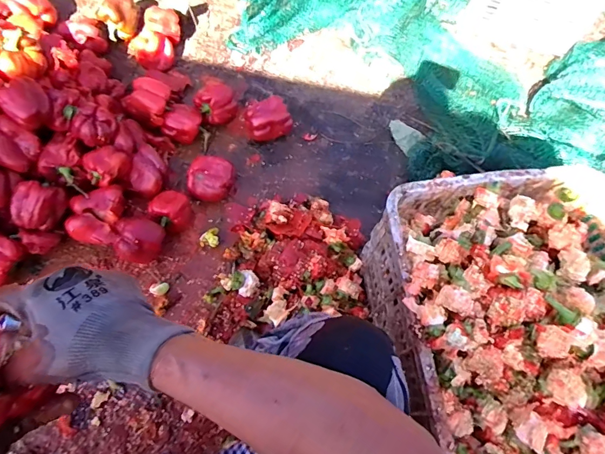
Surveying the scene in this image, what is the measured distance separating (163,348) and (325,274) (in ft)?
1.485

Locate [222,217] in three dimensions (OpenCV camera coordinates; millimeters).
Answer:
(-148, -19, 779)

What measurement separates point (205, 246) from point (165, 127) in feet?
0.760

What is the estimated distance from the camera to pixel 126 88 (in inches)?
30.55

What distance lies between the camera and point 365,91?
954 mm

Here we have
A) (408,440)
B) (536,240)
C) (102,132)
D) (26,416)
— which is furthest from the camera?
(102,132)

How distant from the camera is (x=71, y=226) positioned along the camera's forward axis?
0.620 meters

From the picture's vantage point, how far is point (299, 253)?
719 millimetres

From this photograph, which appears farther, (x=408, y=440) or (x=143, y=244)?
(x=143, y=244)

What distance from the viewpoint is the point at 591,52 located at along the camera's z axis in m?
0.908

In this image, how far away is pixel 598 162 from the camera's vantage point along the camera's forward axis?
85.2 centimetres

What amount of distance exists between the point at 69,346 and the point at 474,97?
2.991 feet

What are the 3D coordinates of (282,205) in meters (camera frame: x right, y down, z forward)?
(-0.038, -0.040, 0.778)

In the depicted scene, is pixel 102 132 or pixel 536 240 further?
pixel 102 132

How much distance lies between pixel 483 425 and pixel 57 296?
0.452 metres

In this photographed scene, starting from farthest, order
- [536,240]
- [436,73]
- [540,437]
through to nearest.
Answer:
[436,73]
[536,240]
[540,437]

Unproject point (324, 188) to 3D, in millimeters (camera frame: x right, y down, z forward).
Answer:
(45, -77, 849)

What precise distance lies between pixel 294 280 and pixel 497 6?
767 mm

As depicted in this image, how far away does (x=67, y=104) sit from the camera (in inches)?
24.29

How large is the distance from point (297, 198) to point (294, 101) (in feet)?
0.772

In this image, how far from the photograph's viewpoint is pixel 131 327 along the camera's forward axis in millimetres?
281

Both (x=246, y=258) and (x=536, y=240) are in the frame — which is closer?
(x=536, y=240)

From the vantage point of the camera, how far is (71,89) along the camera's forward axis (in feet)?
2.042
